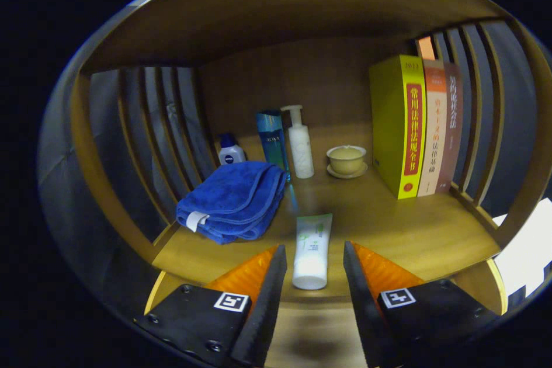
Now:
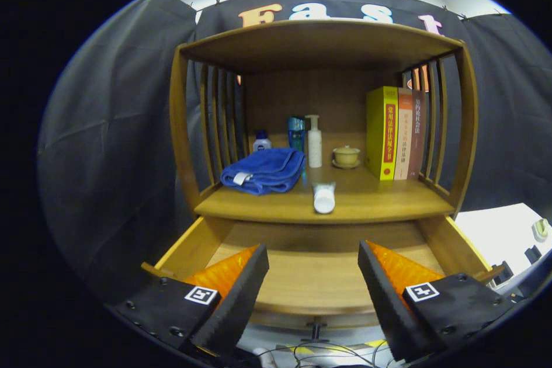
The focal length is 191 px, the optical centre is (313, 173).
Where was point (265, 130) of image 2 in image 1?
[232, 133]
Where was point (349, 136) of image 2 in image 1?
[347, 129]
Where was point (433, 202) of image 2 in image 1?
[475, 243]
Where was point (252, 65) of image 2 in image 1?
[201, 49]
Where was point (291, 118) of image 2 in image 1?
[262, 116]
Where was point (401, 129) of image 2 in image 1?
[430, 123]
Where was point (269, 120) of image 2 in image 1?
[235, 118]
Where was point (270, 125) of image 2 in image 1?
[237, 125]
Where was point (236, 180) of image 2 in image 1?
[189, 225]
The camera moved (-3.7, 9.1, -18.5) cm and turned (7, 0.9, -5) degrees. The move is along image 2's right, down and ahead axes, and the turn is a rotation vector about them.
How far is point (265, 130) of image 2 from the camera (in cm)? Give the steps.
In image 1: (232, 133)
Lens distortion: too large to triangulate
Depth by eye ≈ 65.9 cm
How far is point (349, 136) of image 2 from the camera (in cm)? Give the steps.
In image 1: (347, 129)
Lens distortion: too large to triangulate
Depth by eye ≈ 65.5 cm
